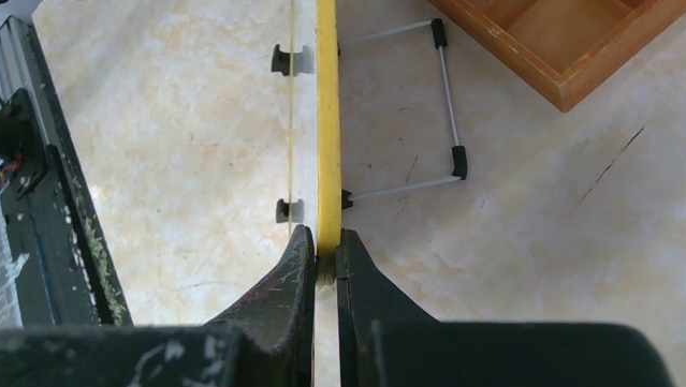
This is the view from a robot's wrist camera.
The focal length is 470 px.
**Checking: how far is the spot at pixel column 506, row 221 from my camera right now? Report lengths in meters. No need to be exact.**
Roughly 0.34 m.

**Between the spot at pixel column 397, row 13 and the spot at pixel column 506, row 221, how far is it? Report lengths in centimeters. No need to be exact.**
Just about 22 cm.

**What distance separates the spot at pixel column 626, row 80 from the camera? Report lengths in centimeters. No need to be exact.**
32 cm.

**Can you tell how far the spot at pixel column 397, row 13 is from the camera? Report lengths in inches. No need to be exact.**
17 in or so.

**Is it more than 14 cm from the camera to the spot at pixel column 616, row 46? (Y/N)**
Y

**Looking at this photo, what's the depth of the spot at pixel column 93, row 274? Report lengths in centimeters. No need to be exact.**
55 cm or so.

